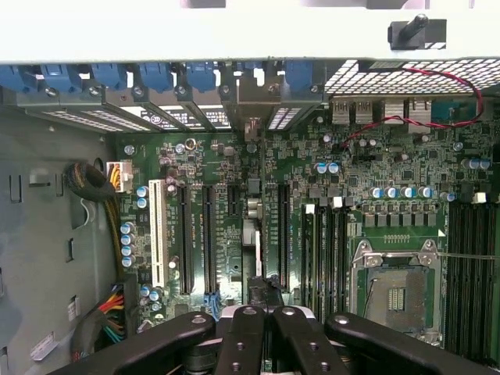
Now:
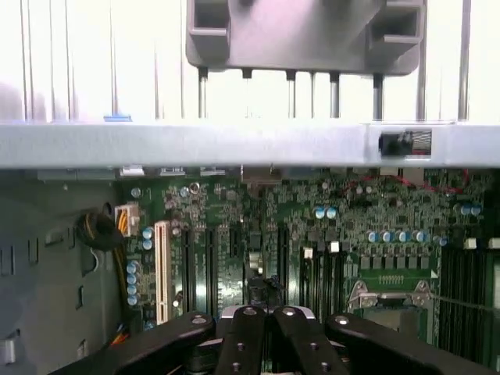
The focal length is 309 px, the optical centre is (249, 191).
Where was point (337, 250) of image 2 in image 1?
[340, 205]
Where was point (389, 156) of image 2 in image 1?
[399, 50]
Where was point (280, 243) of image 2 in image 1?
[280, 200]
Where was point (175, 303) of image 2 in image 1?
[171, 265]
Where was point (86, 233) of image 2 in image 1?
[75, 180]
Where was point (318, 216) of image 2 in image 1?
[320, 171]
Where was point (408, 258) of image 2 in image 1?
[414, 215]
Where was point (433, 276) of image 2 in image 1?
[440, 234]
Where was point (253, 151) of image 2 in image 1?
[248, 43]
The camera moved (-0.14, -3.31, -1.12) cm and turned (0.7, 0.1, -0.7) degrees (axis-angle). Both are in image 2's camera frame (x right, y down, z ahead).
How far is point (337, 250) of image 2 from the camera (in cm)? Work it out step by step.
Match in image 1: (340, 205)
Lens distortion: small
Corrected for the turn = (340, 205) rotated by (-0.7, -0.1, 0.7) degrees = (339, 210)
Shift in y = 210 − 250 = -40 px
Pixels from centre = 210 − 191 = 19 px
Depth = (focal length × move down − pixels from centre × move ahead) / shift = (309 × (-3.31) − 19 × (-1.12)) / (-40) = (-1022.79 − (-21.28)) / (-40) = -1001.51 / (-40) = 25.0 cm
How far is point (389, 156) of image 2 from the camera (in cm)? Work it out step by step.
Match in image 1: (399, 50)
Lens distortion: small
Corrected for the turn = (399, 50) rotated by (-0.7, -0.1, 0.7) degrees = (399, 56)
Shift in y = 56 − 156 = -100 px
Pixels from centre = 56 − 191 = -135 px
Depth = (focal length × move down − pixels from centre × move ahead) / shift = (309 × (-3.31) − (-135) × (-1.12)) / (-100) = (-1022.79 − 151.2) / (-100) = -1173.99 / (-100) = 11.7 cm
